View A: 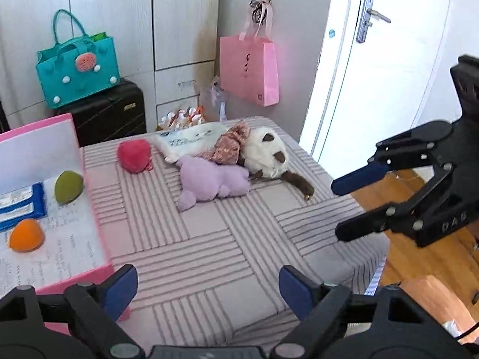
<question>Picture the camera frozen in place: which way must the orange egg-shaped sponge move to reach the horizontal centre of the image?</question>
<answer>right</answer>
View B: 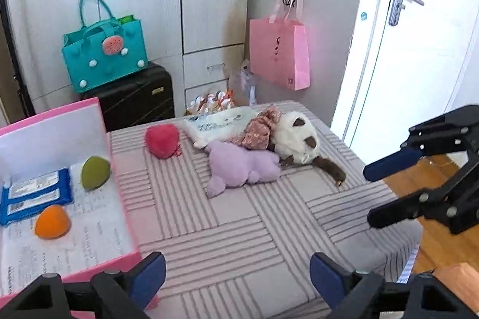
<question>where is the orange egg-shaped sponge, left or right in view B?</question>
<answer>left</answer>
